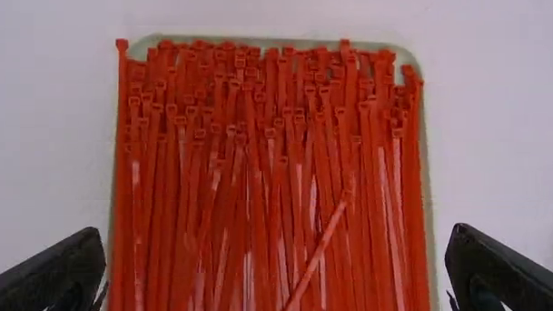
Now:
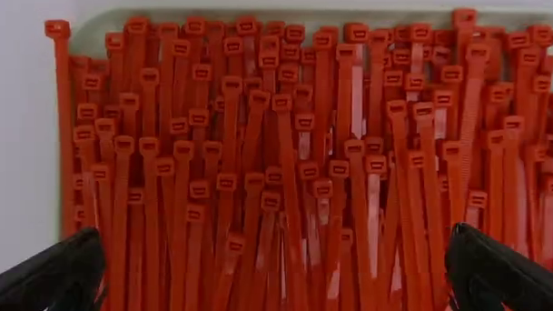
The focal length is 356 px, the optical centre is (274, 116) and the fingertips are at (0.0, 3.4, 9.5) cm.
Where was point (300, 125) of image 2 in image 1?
[257, 99]
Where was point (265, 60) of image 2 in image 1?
[238, 63]
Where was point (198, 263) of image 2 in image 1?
[198, 176]
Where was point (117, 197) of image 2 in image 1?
[151, 137]
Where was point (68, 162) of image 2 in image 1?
[122, 119]
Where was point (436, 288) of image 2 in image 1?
[334, 189]
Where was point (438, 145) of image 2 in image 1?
[333, 109]
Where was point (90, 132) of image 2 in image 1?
[137, 100]
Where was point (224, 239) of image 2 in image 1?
[214, 161]
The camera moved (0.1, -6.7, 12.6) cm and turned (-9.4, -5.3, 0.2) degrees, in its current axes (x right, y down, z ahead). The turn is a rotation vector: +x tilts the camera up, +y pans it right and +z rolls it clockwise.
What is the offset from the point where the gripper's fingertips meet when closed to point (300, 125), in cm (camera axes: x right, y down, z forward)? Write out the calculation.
In image 1: (257, 99)
Lens distortion: small
Corrected for the turn = (257, 99) rotated by (9.4, 5.3, -0.2) degrees = (290, 39)
Disparity in y = 39 - 125 = -86 px
Pixels from centre = 39 - 116 = -77 px
Depth = (focal length * move down - pixels from centre * move ahead) / disparity = (356 * (-6.7) - (-77) * 12.6) / (-86) = (-2385.2 - (-970.2)) / (-86) = -1415 / (-86) = 16.5 cm
Right of the camera = (x - centre x) * depth / focal length = (300 - 274) * 16.5 / 356 = 1.2 cm
Down from the camera = (y - centre y) * depth / focal length = (125 - 116) * 16.5 / 356 = 0.4 cm
Offset = (right, down, depth) - fingertips = (1.2, 0.4, 16.5) - (0.0, 3.4, 9.5) = (1.2, -3.0, 7.0) cm
Between the fingers? no
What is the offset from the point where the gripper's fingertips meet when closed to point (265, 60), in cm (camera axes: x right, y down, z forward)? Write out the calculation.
In image 1: (238, 63)
Lens distortion: small
Corrected for the turn = (238, 63) rotated by (9.4, 5.3, -0.2) degrees = (270, 2)
Disparity in y = 2 - 60 = -58 px
Pixels from centre = 2 - 116 = -114 px
Depth = (focal length * move down - pixels from centre * move ahead) / disparity = (356 * (-6.7) - (-114) * 12.6) / (-58) = (-2385.2 - (-1436.4)) / (-58) = -948.8 / (-58) = 16.4 cm
Right of the camera = (x - centre x) * depth / focal length = (265 - 274) * 16.4 / 356 = -0.4 cm
Down from the camera = (y - centre y) * depth / focal length = (60 - 116) * 16.4 / 356 = -2.6 cm
Offset = (right, down, depth) - fingertips = (-0.4, -2.6, 16.4) - (0.0, 3.4, 9.5) = (-0.4, -6.0, 6.9) cm
Between the fingers? no
